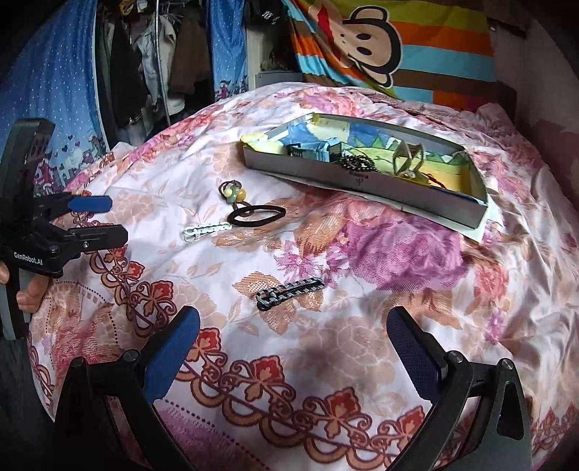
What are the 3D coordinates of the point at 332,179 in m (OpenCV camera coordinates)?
(0.052, -0.081, 0.263)

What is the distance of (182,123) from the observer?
486 mm

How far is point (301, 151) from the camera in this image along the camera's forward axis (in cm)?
29.2

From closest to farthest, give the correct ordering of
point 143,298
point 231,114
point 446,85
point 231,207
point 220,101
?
point 143,298, point 231,207, point 231,114, point 220,101, point 446,85

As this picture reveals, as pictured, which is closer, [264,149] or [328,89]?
[264,149]

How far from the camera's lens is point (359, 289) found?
172mm

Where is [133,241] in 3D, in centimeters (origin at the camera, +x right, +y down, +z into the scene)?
(-16.5, -0.3, 19.0)

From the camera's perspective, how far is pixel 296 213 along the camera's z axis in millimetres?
271

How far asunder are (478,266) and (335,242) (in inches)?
5.74

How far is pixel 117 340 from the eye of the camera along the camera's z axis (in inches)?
4.64

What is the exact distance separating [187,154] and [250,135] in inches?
4.45

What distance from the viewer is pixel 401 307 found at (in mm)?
102

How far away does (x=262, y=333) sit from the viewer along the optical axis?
0.466 ft

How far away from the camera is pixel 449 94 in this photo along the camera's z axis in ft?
3.095

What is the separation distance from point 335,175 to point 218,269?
0.175m

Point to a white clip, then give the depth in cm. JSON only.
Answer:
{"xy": [206, 230], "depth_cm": 23.5}

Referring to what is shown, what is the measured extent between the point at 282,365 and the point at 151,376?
0.083 m

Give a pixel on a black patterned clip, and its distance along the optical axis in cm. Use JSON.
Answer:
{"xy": [288, 288], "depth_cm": 17.5}

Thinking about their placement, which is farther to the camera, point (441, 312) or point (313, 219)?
point (313, 219)

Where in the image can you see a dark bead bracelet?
(356, 162)

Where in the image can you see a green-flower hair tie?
[233, 194]
